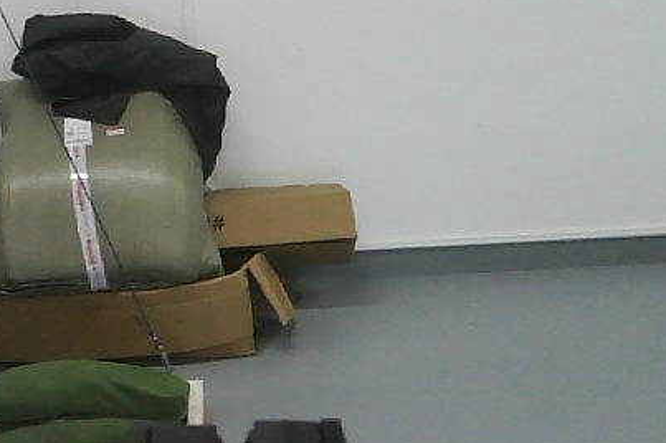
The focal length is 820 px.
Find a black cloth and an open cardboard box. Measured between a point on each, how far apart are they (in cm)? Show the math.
Black cloth: pixel (123, 52), depth ≈ 222.8 cm
Open cardboard box: pixel (111, 326), depth ≈ 215.6 cm
Offset in the image plane ≈ 74.2 cm
Depth offset = 222.8 - 215.6 = 7.2 cm
Total distance = √(offset in the image plane² + depth offset²) = √(74.2² + 7.2²) = 74.5 cm
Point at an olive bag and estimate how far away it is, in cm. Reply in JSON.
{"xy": [101, 184], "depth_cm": 208.9}
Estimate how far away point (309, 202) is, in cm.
242.2
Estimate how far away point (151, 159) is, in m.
2.141
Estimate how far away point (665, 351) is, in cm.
215.7
